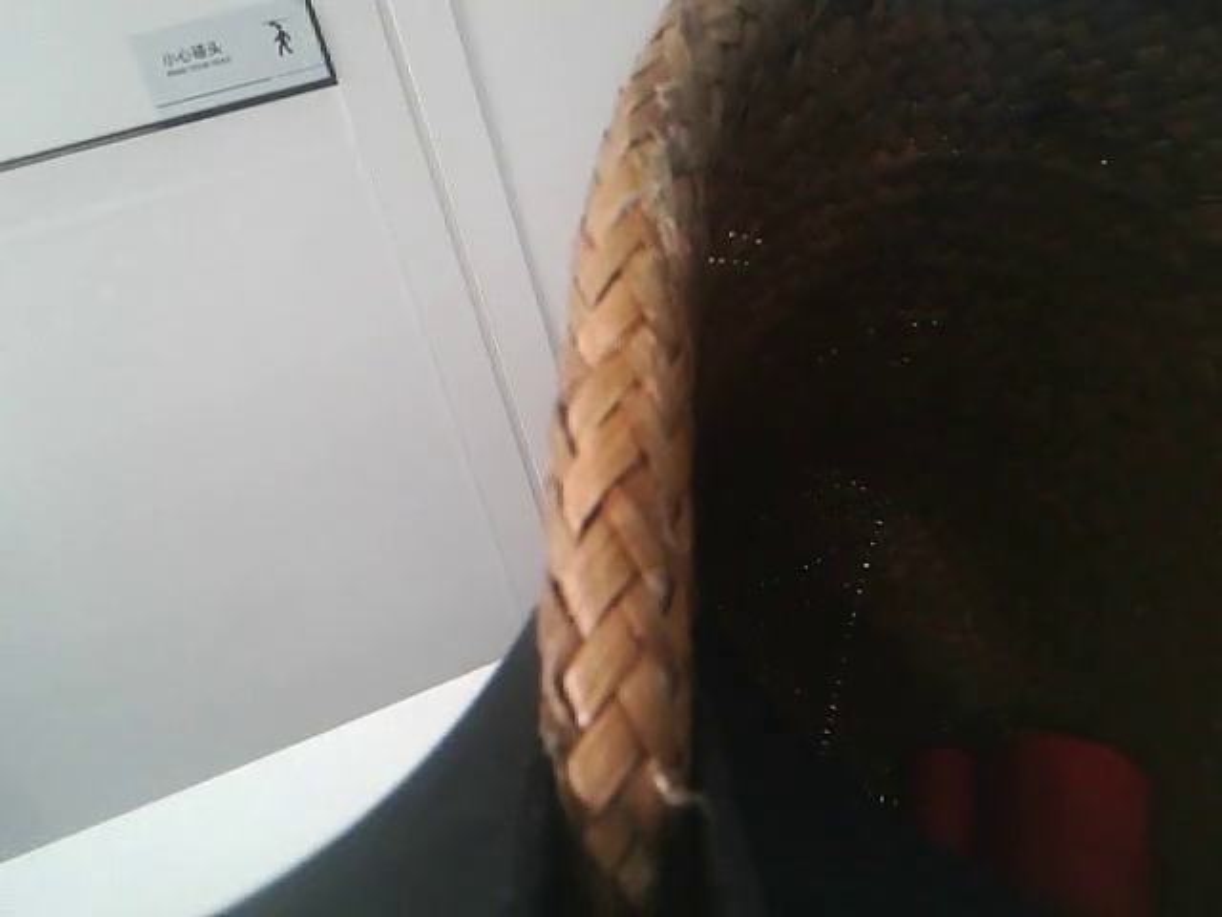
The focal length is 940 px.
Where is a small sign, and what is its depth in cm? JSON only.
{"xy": [260, 48], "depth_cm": 78.8}
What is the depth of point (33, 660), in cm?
92.3
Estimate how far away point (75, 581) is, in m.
0.907
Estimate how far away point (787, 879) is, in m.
0.062
